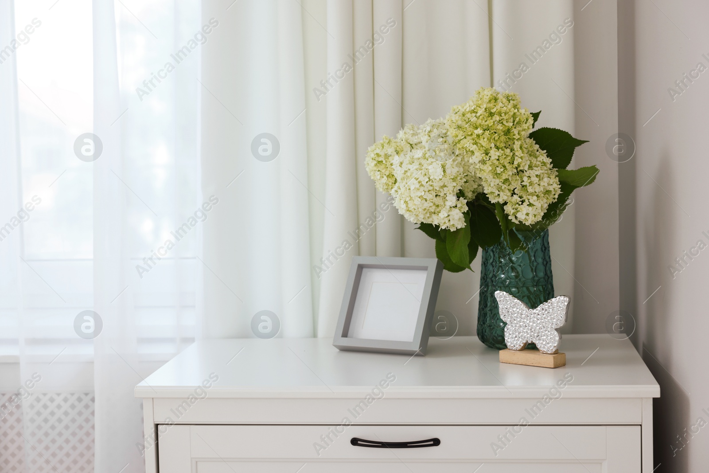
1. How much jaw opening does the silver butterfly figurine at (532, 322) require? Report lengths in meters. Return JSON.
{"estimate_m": 0.102}
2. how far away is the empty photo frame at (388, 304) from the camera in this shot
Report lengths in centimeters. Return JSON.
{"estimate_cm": 129.4}
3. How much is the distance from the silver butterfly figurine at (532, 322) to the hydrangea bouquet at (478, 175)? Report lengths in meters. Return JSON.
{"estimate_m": 0.261}
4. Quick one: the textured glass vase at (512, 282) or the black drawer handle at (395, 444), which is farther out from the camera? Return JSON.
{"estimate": "textured glass vase"}
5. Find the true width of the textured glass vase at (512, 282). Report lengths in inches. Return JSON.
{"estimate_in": 5.2}
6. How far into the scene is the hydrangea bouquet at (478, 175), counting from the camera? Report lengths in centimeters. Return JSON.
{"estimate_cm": 111.3}
